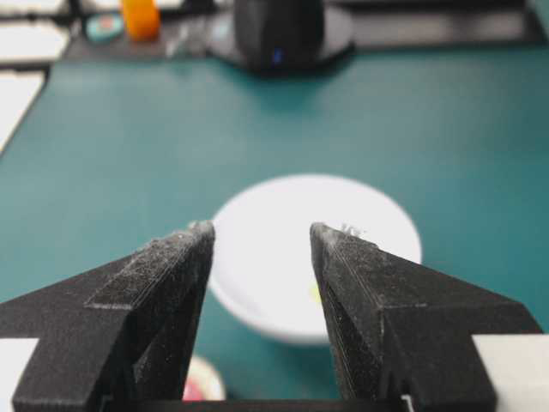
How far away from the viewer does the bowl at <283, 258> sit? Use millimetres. 457
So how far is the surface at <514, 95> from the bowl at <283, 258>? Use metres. 0.404
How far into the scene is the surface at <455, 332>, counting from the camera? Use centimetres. 8.1
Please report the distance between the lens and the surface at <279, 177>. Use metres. 0.575
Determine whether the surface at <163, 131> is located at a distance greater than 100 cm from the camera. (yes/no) no
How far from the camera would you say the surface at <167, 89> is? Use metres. 0.736
